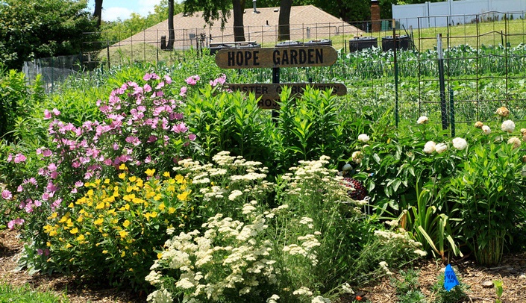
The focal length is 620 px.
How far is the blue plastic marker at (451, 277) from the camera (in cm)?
402.7
